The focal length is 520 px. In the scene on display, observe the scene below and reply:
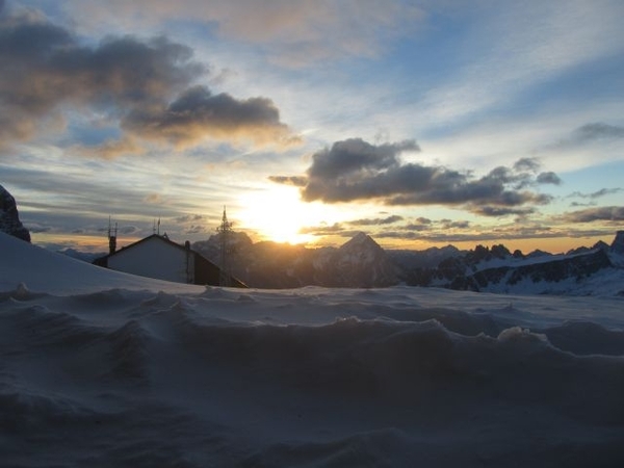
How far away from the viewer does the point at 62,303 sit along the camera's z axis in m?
7.92

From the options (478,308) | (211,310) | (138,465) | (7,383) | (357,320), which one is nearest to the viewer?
(138,465)

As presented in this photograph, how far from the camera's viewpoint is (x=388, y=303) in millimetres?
9211

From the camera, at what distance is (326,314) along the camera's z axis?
25.5 ft

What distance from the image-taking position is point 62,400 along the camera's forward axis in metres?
4.27

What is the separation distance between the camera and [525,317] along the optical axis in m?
8.33

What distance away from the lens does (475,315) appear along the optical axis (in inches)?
285

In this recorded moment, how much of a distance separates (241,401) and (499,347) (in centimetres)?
244

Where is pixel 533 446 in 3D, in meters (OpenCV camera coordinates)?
(1.56, 1.50, 3.65)

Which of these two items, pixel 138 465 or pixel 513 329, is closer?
pixel 138 465

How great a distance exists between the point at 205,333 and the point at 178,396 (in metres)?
1.23

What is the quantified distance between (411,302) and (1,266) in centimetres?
1099

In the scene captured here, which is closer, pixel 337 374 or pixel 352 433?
pixel 352 433

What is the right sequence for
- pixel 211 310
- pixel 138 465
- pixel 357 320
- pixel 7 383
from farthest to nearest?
pixel 211 310
pixel 357 320
pixel 7 383
pixel 138 465

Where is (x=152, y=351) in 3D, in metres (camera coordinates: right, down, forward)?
(-1.64, 1.20, 5.30)

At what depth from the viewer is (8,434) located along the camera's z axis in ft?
12.5

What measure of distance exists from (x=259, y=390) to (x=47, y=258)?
14899mm

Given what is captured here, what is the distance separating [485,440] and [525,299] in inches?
452

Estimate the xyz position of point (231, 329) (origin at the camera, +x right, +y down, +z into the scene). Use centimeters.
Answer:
(-89, 105, 569)

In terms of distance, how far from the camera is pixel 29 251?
17391mm

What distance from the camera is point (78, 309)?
7617 millimetres

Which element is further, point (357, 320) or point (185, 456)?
point (357, 320)

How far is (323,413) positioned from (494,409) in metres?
1.40
